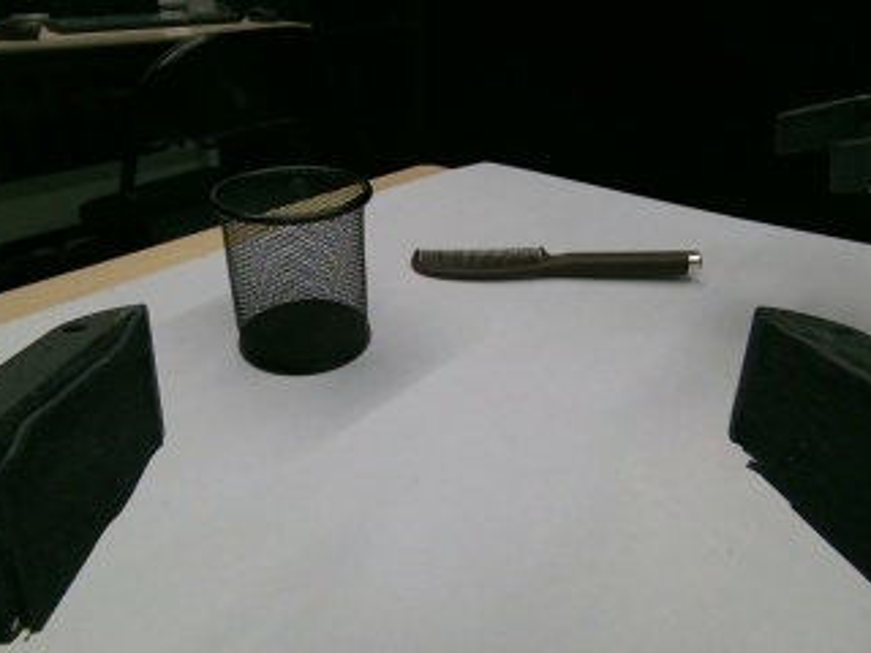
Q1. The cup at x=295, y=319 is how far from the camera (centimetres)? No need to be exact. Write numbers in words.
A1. thirty-three centimetres

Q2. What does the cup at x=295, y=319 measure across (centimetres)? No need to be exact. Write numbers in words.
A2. seven centimetres

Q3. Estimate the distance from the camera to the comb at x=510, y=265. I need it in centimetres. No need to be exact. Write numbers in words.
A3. forty-five centimetres

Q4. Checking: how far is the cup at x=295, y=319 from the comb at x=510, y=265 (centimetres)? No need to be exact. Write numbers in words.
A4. nineteen centimetres

